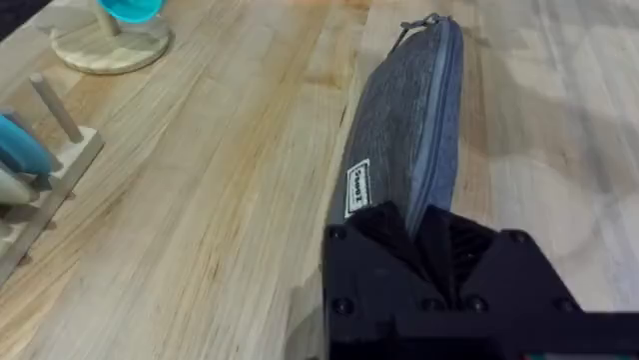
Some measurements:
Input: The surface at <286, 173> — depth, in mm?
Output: 288
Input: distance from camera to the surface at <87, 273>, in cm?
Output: 22.6
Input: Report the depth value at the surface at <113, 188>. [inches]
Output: 10.3
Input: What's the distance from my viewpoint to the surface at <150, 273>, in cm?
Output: 23.1
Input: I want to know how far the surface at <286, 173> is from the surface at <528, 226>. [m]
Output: 0.197
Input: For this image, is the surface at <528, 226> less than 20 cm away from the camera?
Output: Nope
